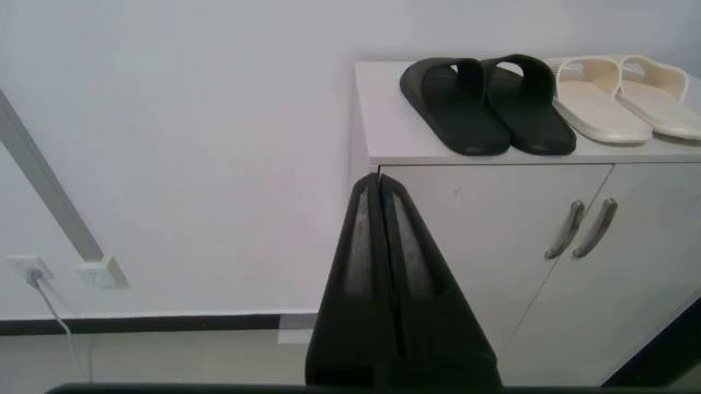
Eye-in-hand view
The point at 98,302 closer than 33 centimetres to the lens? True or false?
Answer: false
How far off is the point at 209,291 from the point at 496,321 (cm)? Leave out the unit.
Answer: 60.2
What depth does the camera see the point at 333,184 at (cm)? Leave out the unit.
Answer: 63.1
